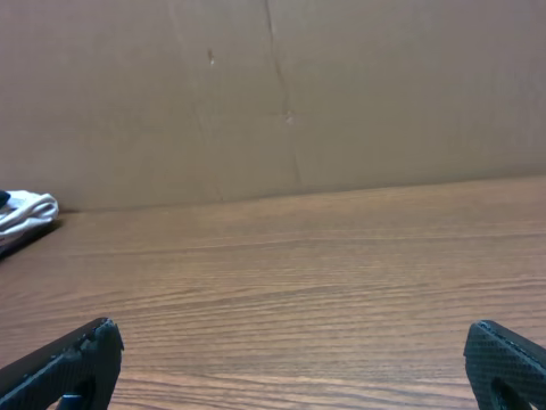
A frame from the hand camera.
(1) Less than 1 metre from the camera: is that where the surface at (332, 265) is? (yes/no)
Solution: Yes
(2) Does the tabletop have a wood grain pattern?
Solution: Yes, the tabletop shows a wood grain pattern.
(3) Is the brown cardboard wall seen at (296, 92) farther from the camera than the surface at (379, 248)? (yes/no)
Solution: Yes
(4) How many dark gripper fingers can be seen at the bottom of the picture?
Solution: Two fingers
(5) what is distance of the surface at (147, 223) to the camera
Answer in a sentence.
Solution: The depth is 0.659 metres.
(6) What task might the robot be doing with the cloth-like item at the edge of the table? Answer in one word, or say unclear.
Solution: Unclear
